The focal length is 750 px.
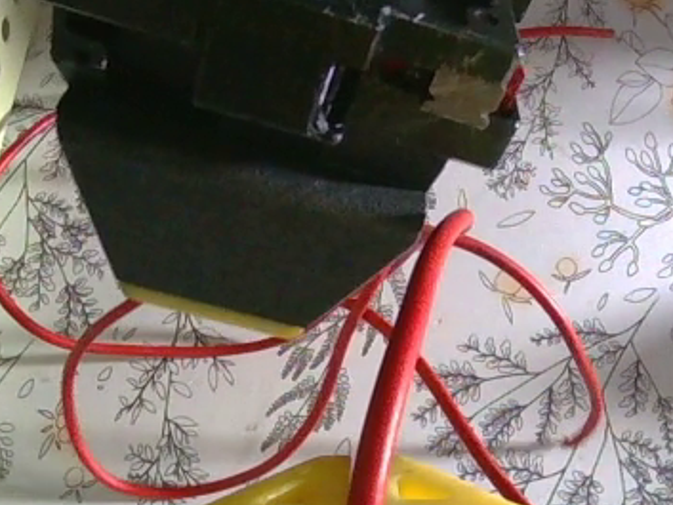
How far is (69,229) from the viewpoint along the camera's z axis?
0.240 meters

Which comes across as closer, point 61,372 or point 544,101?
point 61,372

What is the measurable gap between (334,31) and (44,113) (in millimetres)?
197

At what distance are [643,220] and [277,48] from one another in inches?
7.94

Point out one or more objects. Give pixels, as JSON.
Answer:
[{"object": "red cable", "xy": [389, 374]}]

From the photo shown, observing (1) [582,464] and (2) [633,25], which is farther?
(2) [633,25]

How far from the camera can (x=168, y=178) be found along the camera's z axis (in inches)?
4.47

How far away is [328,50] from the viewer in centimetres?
8.3

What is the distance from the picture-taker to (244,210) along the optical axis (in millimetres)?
117

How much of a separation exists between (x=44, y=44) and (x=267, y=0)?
0.205 meters

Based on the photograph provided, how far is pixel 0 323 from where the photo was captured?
23.1cm

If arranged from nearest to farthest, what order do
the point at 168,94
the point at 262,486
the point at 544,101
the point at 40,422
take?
the point at 262,486
the point at 168,94
the point at 40,422
the point at 544,101

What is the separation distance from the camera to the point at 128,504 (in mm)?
220

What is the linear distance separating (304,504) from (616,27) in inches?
9.65

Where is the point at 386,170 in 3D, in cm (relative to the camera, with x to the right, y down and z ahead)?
(0.7, -1.2, 11.2)

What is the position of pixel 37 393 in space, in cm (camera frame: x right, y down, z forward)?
(-9.1, 4.3, 22.7)

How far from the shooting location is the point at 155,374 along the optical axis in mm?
230

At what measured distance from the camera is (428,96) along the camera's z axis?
0.308 ft
